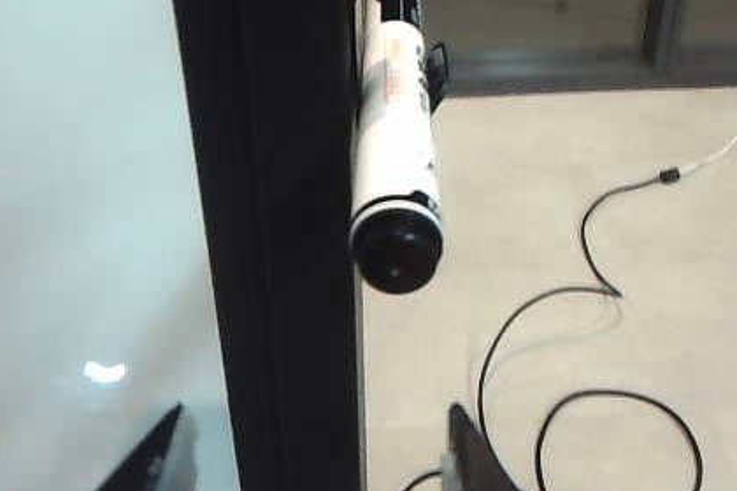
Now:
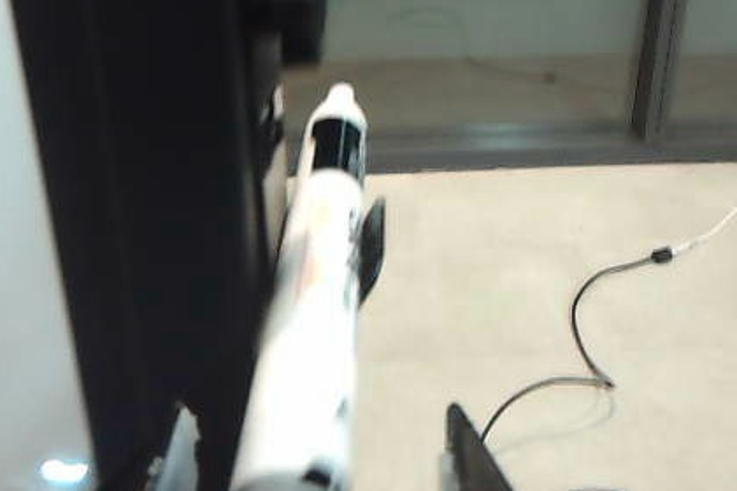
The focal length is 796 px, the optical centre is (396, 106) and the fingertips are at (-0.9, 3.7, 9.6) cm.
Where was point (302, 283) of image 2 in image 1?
[388, 91]
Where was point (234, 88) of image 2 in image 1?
out of view
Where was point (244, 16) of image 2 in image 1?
out of view
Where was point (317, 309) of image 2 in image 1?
[402, 109]
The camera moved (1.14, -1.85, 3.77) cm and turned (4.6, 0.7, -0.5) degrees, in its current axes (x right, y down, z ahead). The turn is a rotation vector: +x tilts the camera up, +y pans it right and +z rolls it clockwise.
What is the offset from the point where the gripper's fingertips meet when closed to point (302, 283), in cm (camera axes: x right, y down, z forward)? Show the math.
Match in image 1: (388, 91)
Lens distortion: small
With the camera's turn undone = (388, 91) rotated by (-4.6, -0.7, 0.5) degrees = (378, 155)
Disparity in y = 155 - 283 = -128 px
Pixels from centre = 155 - 106 = 49 px
Depth = (focal length · move down - pixels from centre · move ahead) / disparity = (796 · (-1.85) - 49 · 3.77) / (-128) = (-1472.6 - 184.73) / (-128) = -1657.33 / (-128) = 12.9 cm
Right of the camera = (x - centre x) · depth / focal length = (302 - 396) · 12.9 / 796 = -1.5 cm
Down from the camera = (y - centre y) · depth / focal length = (283 - 106) · 12.9 / 796 = 2.9 cm
From the fingertips = (right, down, depth) - fingertips = (-1.5, 2.9, 12.9) - (-0.9, 3.7, 9.6) = (-0.6, -0.8, 3.3) cm
Is that point where the fingertips would close? no
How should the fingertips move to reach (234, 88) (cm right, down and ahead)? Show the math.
Match in image 1: out of view, so can't triangulate
Depth ≈ 11.3 cm
Right of the camera = (x - centre x) · depth / focal length = (234 - 396) · 11.3 / 796 = -2.3 cm
Down from the camera = (y - centre y) · depth / focal length = (88 - 106) · 11.3 / 796 = -0.3 cm
From the fingertips = (right, down, depth) - fingertips = (-2.3, -0.3, 11.3) - (-0.9, 3.7, 9.6) = (-1.4, -4.0, 1.7) cm
Is that point where the fingertips would close? no
